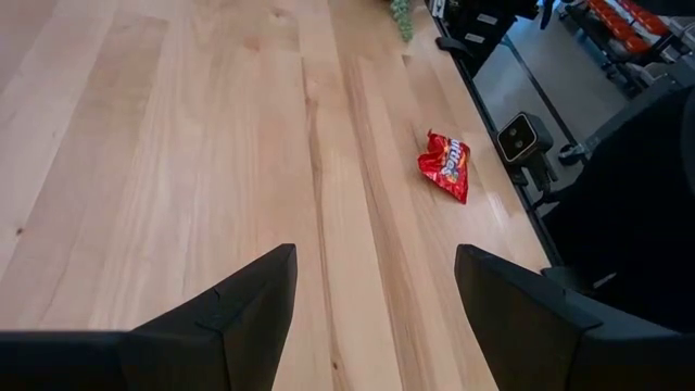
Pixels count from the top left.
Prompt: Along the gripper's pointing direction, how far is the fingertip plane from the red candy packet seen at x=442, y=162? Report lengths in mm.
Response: 251

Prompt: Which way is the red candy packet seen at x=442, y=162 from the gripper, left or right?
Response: right

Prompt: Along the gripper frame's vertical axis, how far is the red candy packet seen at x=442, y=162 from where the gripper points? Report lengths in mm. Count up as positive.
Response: -30

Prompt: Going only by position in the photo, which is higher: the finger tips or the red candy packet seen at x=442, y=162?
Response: the red candy packet seen at x=442, y=162

